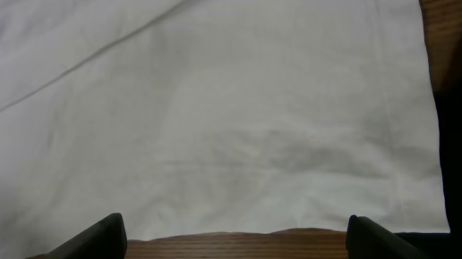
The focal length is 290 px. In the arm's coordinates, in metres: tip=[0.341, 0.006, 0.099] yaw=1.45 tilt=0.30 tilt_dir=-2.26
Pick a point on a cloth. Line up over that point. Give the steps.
Cloth: at (196, 96)
Where the gripper would land: (283, 131)
Gap right in the picture ≈ -0.064 m
Gap up in the picture ≈ 0.020 m
Picture right, in the arm's axes = (cos(yaw), sin(yaw)) = (cos(1.45), sin(1.45)) = (0.121, 0.993)
Picture up, in the arm's axes = (-sin(yaw), cos(yaw)) = (-0.993, 0.121)
Move = gap right · picture right + gap up · picture up = -0.064 · (0.121, 0.993) + 0.020 · (-0.993, 0.121) = (-0.028, -0.061) m
New position = tip + move = (0.341, 0.006) + (-0.028, -0.061) = (0.313, -0.055) m
Distance to move = √((-0.028)² + (-0.061)²) = 0.067 m
Lined up already (within 0.02 m)? 0.067 ≥ 0.02, so no
